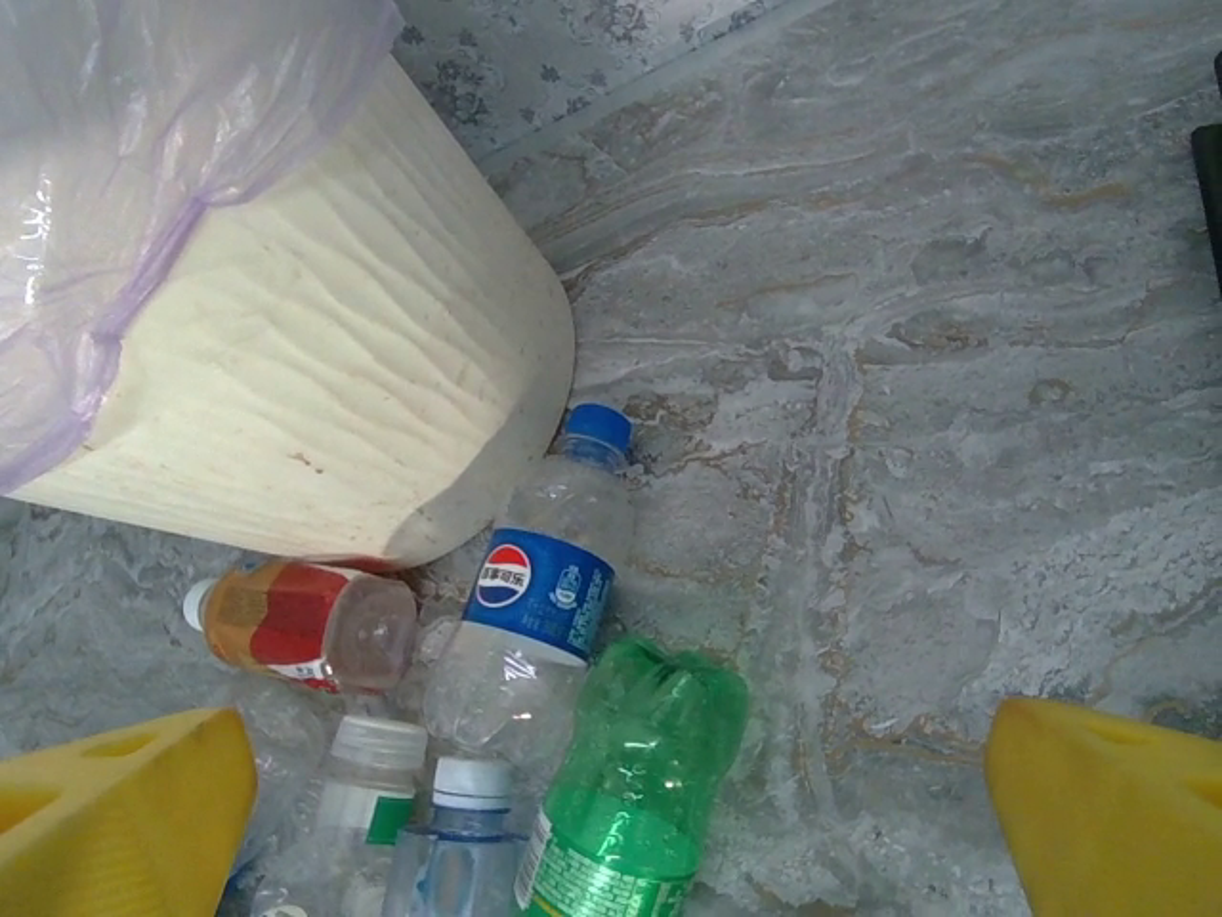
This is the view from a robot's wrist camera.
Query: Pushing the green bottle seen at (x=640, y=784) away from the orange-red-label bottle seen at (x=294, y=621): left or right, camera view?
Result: right
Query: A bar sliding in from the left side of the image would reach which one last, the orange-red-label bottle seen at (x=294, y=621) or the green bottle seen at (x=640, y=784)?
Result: the green bottle
